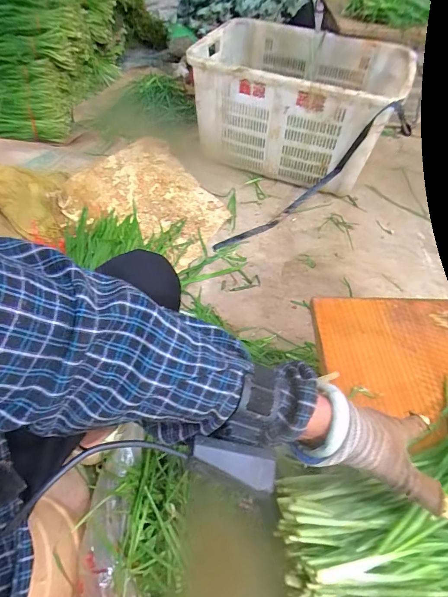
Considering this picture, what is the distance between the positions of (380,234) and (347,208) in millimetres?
138

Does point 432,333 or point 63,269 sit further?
point 432,333

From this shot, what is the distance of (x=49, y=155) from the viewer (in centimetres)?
109.3

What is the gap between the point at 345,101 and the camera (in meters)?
0.90

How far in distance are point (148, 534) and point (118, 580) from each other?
0.07m

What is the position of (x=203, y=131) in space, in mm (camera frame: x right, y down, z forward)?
(-69, -566, 1146)

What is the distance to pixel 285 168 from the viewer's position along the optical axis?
1.14 metres

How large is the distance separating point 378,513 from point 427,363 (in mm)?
269

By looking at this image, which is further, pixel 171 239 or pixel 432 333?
pixel 171 239

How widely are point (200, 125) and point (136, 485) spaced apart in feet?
3.47

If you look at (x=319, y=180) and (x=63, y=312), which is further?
(x=319, y=180)

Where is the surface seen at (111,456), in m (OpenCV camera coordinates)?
(-0.205, 0.289, 0.620)

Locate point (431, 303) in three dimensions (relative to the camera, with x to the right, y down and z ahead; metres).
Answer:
(0.352, 0.008, 0.575)

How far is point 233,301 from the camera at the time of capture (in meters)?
0.92

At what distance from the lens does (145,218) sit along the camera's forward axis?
1049mm

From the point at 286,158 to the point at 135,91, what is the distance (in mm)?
622

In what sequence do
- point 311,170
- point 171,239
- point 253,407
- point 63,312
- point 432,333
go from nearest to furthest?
point 63,312
point 253,407
point 432,333
point 171,239
point 311,170

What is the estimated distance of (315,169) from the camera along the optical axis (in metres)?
1.11

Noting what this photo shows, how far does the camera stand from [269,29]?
3.818 feet

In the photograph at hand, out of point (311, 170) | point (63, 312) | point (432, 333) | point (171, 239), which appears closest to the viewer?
point (63, 312)

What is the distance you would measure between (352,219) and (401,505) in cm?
94.3

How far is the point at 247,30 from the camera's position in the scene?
44.25 inches

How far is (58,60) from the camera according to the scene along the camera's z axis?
1150mm
